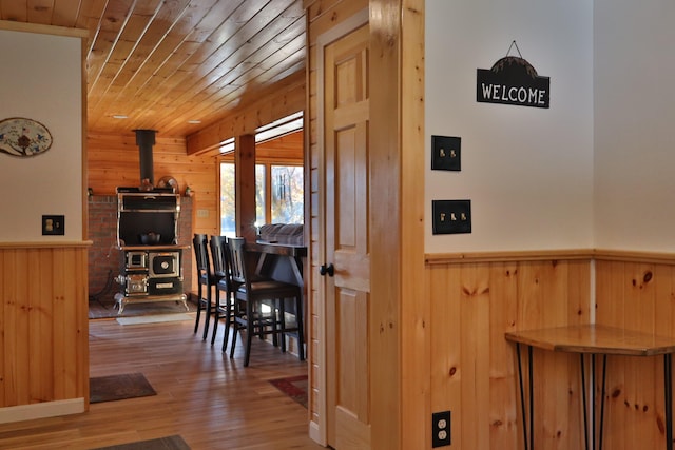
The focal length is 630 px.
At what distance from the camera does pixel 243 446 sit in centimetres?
329

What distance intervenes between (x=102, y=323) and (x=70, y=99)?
3.90 meters

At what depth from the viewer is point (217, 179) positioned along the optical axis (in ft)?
32.2

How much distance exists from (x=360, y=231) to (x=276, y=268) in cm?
289

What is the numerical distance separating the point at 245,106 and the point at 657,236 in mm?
5224

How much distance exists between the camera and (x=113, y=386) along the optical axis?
4.43 meters

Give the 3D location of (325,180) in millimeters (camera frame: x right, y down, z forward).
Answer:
(-63, -231, 3275)

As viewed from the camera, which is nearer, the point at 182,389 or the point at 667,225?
the point at 667,225

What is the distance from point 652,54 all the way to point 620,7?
28 centimetres

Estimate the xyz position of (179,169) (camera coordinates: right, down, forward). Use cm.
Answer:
(-239, -85, 955)

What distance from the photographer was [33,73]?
12.4ft

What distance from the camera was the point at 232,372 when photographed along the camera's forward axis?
484 cm

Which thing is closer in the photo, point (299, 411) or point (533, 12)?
point (533, 12)

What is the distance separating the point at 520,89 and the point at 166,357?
3.94m

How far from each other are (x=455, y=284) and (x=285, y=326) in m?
3.41

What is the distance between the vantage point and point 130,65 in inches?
197

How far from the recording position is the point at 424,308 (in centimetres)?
240

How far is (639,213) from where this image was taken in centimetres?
246

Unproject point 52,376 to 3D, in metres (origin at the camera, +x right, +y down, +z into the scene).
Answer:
(-1.73, 0.92, 3.82)

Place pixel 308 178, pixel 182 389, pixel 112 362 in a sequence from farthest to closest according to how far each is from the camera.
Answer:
pixel 112 362 → pixel 182 389 → pixel 308 178

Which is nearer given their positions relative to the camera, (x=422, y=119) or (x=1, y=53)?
(x=422, y=119)

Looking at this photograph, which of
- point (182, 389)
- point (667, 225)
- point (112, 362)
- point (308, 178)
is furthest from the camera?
point (112, 362)

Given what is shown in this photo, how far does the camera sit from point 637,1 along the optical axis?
8.10 ft
